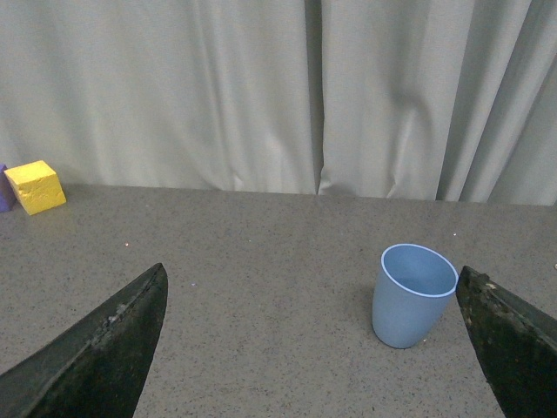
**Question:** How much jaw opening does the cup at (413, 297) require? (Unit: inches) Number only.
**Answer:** 2.9

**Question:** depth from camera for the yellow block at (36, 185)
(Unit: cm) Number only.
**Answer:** 55.3

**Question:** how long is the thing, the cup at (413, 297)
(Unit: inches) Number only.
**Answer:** 4.7

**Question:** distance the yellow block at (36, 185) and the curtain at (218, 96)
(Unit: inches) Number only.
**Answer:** 12.8

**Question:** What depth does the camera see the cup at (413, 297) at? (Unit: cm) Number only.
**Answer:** 33.2

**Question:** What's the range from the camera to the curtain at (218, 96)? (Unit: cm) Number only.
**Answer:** 56.7

